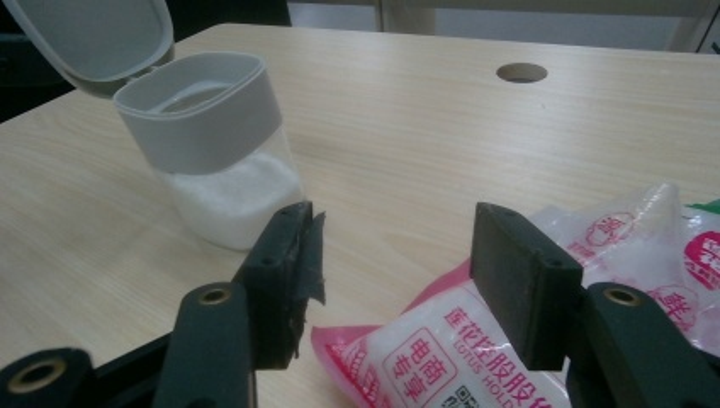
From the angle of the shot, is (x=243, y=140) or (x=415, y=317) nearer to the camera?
(x=415, y=317)

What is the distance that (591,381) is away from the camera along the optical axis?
65 mm

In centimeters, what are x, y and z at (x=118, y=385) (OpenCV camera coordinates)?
(-4.1, 3.1, 6.2)

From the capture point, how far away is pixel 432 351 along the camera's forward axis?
0.137 metres

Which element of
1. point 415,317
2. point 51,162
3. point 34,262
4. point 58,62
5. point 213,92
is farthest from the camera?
point 51,162

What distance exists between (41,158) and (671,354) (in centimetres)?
50.5

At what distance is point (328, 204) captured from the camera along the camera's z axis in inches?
10.68

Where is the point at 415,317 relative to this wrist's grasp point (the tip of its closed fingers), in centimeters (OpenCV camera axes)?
(1.4, 4.0, 4.1)

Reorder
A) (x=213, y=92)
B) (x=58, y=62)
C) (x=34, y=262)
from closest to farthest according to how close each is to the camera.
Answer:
1. (x=58, y=62)
2. (x=213, y=92)
3. (x=34, y=262)

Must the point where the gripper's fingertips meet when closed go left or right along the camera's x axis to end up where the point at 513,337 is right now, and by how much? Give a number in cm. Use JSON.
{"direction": "right", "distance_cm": 2.5}

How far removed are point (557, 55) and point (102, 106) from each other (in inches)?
21.43

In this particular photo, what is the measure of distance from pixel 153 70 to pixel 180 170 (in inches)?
2.75

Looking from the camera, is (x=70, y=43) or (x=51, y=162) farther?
(x=51, y=162)

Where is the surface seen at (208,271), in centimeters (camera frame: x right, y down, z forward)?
(-9.8, 4.4, 24.0)

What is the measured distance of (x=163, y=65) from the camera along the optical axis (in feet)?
0.731

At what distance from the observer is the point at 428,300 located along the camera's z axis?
15.9 cm

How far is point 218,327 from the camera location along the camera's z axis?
0.200 feet

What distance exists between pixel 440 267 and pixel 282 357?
156mm

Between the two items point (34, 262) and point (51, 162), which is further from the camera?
point (51, 162)

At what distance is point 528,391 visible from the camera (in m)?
0.113

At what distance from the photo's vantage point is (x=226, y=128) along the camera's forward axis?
191mm

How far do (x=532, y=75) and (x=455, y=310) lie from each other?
0.318 m

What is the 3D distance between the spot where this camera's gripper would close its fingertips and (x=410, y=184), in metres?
0.168

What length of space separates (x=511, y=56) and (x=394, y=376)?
1.278ft

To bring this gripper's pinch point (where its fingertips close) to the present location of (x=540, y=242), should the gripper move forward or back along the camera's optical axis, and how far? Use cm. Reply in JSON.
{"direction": "back", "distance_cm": 3.4}

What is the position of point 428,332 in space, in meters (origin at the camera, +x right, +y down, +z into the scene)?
(0.027, 0.050, 0.144)

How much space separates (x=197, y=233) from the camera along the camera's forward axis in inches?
10.18
